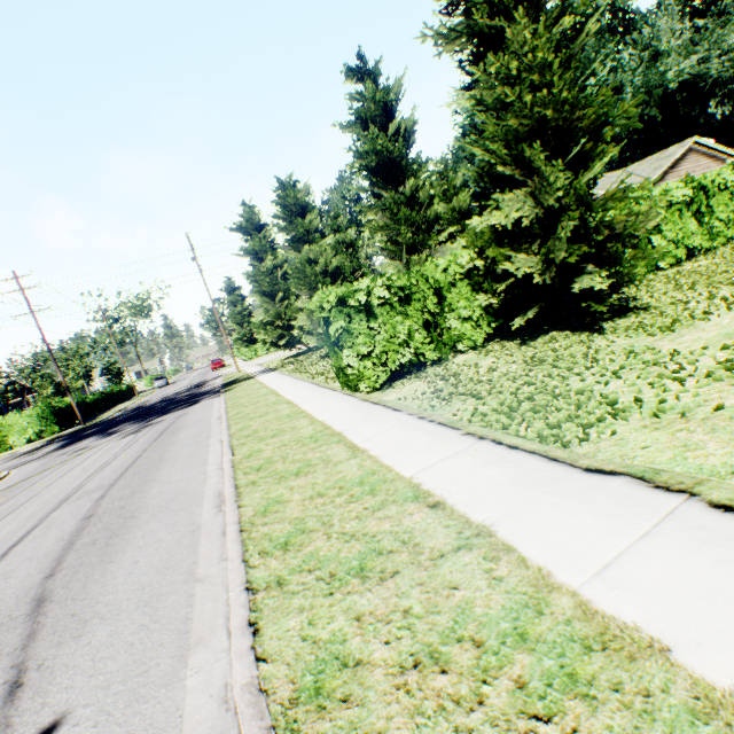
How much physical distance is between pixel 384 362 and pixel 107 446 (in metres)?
12.4

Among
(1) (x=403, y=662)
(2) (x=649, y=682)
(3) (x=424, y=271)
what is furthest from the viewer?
(3) (x=424, y=271)

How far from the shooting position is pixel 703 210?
14.0 metres

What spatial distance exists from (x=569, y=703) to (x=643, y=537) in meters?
1.27

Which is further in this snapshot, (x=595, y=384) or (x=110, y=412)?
(x=110, y=412)

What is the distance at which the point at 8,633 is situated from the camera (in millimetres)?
3947

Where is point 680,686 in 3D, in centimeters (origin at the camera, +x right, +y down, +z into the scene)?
(141, 144, 165)

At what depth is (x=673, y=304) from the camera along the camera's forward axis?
8531 millimetres

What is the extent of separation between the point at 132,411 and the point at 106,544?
1053 inches

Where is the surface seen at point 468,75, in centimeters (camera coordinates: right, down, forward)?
(234, -672, 845)

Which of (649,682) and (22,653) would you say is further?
(22,653)

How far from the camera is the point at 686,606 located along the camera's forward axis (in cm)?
198

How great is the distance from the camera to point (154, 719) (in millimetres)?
2439

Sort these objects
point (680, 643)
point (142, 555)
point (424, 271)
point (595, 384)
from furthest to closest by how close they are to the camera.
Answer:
1. point (424, 271)
2. point (595, 384)
3. point (142, 555)
4. point (680, 643)

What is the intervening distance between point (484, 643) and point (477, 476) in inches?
73.9

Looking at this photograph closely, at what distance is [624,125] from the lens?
7.47 m

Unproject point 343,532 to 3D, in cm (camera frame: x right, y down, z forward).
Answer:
(-23, 164, 363)

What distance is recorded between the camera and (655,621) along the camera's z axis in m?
1.95

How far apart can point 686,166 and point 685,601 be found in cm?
3969

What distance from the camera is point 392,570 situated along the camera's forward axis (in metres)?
2.92

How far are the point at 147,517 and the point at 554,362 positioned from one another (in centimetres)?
764

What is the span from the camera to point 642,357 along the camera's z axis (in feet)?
19.1

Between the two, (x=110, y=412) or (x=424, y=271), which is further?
(x=110, y=412)
